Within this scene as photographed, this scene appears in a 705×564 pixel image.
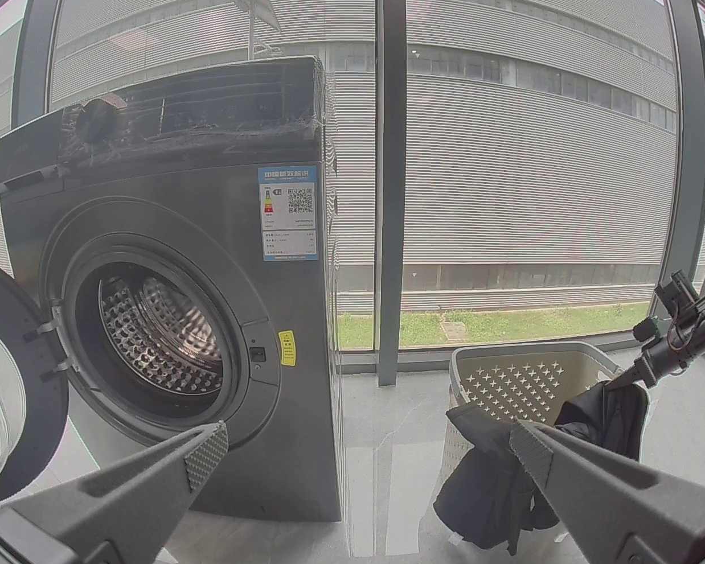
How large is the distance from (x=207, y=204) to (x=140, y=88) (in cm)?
18.2

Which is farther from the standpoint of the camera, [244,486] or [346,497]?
[346,497]

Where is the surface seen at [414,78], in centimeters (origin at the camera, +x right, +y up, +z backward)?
(18.9, 63.7, -79.7)

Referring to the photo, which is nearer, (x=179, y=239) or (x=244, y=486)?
(x=179, y=239)

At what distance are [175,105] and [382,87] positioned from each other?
0.626 metres

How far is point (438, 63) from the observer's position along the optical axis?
2.521 feet

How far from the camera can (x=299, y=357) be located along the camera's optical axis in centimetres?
39.7

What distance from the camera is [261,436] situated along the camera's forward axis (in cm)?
44.7

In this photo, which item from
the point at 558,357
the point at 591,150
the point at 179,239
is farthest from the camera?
the point at 591,150

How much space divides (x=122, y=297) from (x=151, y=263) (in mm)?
251

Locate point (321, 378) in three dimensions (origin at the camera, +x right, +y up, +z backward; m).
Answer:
(-0.044, -0.137, -0.409)

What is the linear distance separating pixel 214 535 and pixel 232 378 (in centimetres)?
45.1

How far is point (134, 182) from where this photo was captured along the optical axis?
315mm

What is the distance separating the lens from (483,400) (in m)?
0.652

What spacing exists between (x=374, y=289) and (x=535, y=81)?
0.924 meters

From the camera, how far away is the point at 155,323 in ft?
1.942

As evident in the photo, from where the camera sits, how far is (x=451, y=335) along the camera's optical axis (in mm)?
1138

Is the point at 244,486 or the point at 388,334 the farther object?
the point at 388,334

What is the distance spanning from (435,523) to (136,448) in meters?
0.663

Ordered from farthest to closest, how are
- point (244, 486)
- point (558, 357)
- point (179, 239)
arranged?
point (558, 357) → point (244, 486) → point (179, 239)

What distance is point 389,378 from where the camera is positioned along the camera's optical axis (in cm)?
103.7

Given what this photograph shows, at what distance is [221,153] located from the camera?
1.000 ft

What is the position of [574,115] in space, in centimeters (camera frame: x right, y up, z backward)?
(80.2, 60.5, -81.8)
